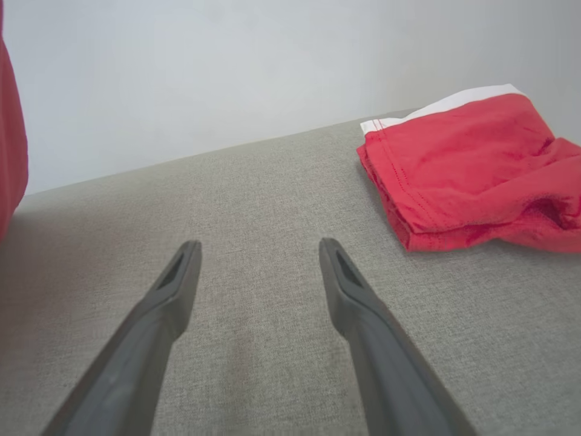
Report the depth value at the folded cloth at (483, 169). 0.210 m.
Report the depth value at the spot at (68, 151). 0.551 m.
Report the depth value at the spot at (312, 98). 0.585 m.
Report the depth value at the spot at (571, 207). 0.168 m.
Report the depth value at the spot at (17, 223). 0.307 m.
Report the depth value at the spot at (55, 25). 0.454 m.
